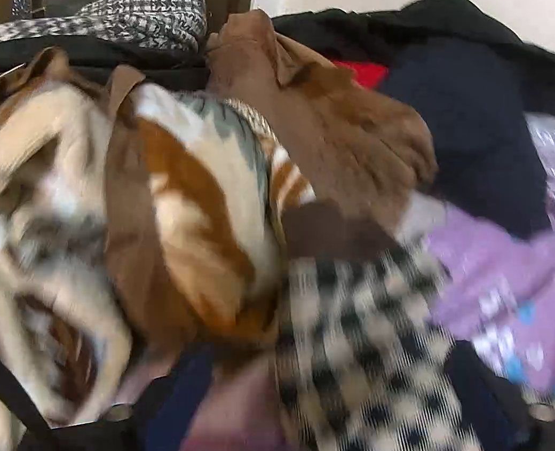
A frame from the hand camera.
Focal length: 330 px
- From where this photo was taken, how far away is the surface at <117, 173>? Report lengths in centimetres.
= 13.5
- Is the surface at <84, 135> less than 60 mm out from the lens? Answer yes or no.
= No
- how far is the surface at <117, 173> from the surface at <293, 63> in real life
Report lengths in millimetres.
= 204
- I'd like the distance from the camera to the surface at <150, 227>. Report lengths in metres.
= 0.155
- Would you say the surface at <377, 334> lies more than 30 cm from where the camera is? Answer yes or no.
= No
